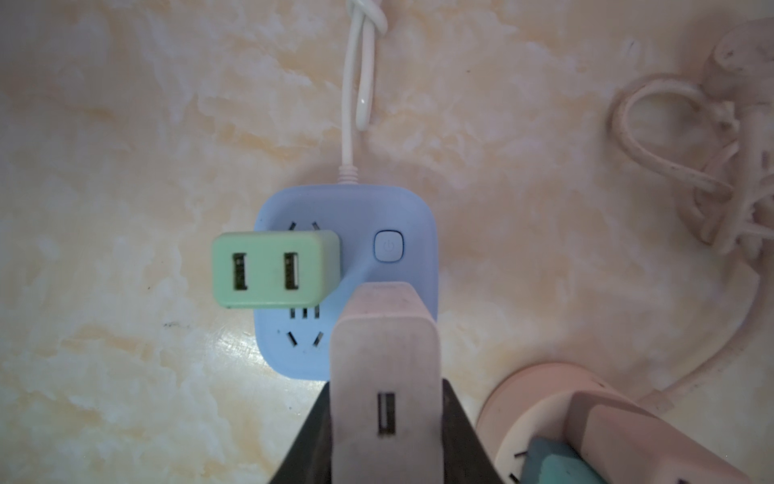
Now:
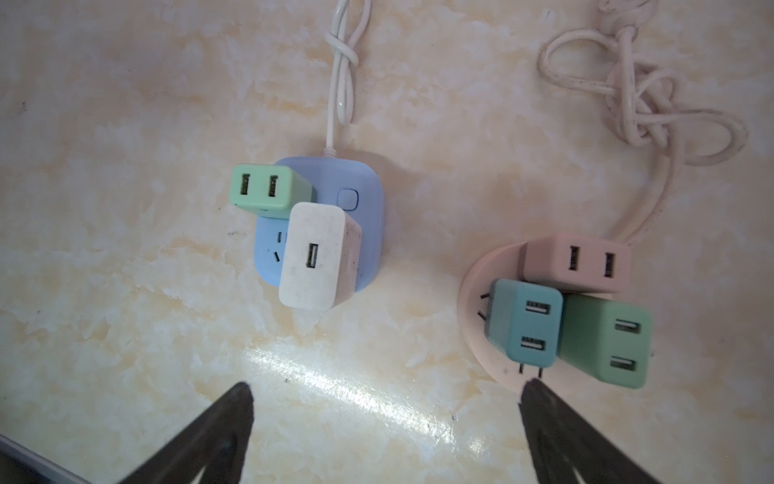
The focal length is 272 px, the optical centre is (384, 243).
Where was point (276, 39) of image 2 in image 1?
[231, 29]
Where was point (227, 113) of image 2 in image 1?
[154, 142]
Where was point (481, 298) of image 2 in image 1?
[516, 457]
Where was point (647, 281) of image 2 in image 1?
[696, 412]
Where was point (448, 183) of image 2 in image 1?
[476, 277]
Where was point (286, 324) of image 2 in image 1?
[251, 448]
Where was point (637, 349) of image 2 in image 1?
out of view
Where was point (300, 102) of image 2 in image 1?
[269, 137]
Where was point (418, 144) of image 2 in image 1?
[438, 220]
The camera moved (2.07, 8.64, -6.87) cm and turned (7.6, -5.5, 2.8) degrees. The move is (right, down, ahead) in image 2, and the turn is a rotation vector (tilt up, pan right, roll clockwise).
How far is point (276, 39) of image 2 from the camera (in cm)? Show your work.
In image 1: (231, 29)
Lens distortion: small, but non-square pixels can throw off triangulation
Depth by eye ~ 25.7 cm
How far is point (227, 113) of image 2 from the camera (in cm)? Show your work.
In image 1: (154, 142)
Lens distortion: small, but non-square pixels can throw off triangulation
Depth by eye ~ 25.6 cm
